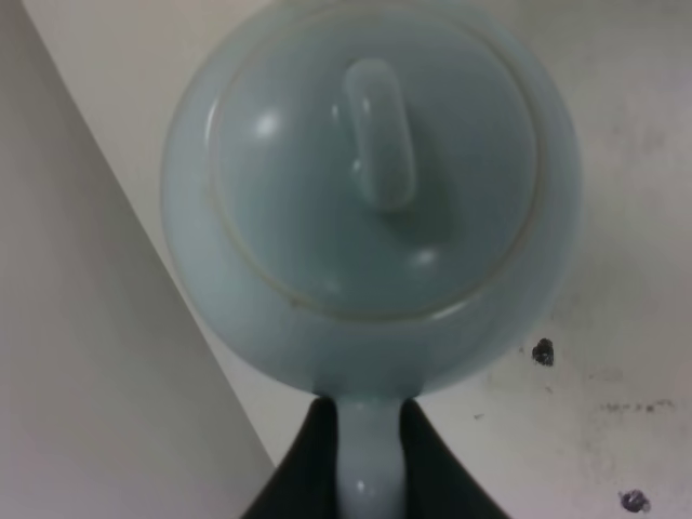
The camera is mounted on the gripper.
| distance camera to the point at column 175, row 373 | 40.1cm |
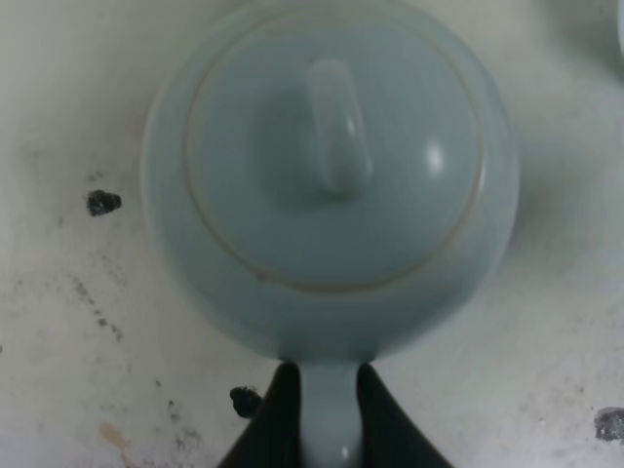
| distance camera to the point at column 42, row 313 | 19.3cm |
